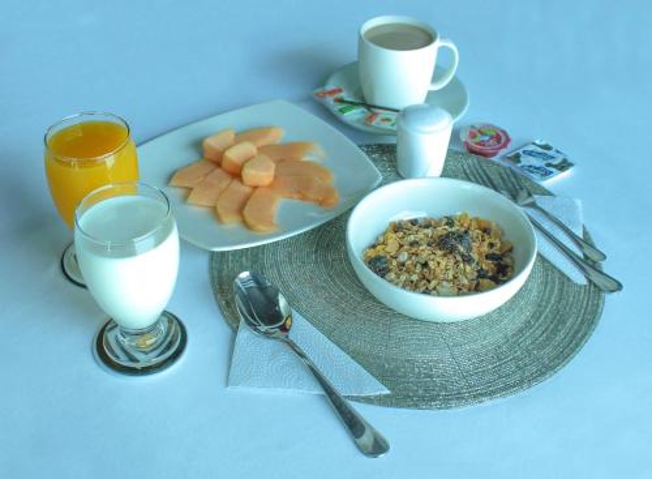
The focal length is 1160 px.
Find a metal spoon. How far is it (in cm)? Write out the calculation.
Pixel: (278, 328)
Edge pixels: (237, 276), (381, 454)
Size in the image = sqrt((381 - 237)**2 + (454 - 276)**2) = 229 px
Real size ~ 17.7 cm
Depth = focal length * real size / size in the image = 1160 * 17.7 / 229 = 89.7 cm
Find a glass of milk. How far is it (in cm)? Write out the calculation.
Pixel: (131, 274)
Edge pixels: (118, 183), (145, 372)
Size in the image = sqrt((145 - 118)**2 + (372 - 183)**2) = 191 px
Real size ~ 13.8 cm
Depth = focal length * real size / size in the image = 1160 * 13.8 / 191 = 83.8 cm
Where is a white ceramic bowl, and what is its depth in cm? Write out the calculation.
Pixel: (437, 208)
Edge pixels: (347, 227), (535, 256)
Size in the image = sqrt((535 - 347)**2 + (256 - 227)**2) = 190 px
Real size ~ 15.7 cm
Depth = focal length * real size / size in the image = 1160 * 15.7 / 190 = 95.9 cm
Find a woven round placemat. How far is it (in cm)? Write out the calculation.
Pixel: (410, 341)
Edge pixels: (210, 262), (574, 353)
Size in the image = sqrt((574 - 210)**2 + (353 - 262)**2) = 375 px
Real size ~ 28.8 cm
Depth = focal length * real size / size in the image = 1160 * 28.8 / 375 = 89.1 cm
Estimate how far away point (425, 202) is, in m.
0.990
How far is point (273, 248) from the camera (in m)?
0.969
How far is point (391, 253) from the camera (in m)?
0.934
